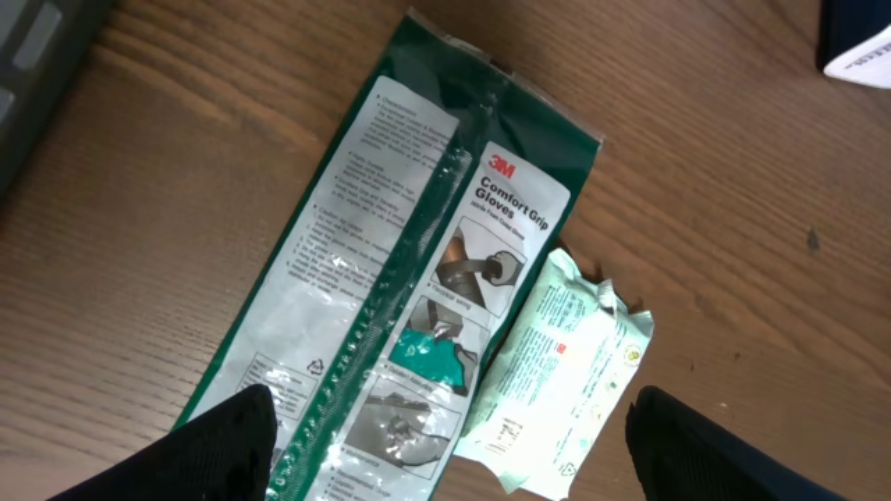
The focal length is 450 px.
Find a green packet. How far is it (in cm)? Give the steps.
Position in the image: (394, 283)
Opposite edges: (287, 227), (497, 342)
Size in pixels = sqrt((497 - 287)^2 + (342 - 227)^2) = 239 px
Physical size: about 13.0 cm
Depth = focal length * physical size / size in pixels = 450 * 13.0 / 239 = 24.5 cm
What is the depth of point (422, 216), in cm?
24.1
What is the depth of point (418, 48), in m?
0.254
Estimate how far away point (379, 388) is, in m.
0.238
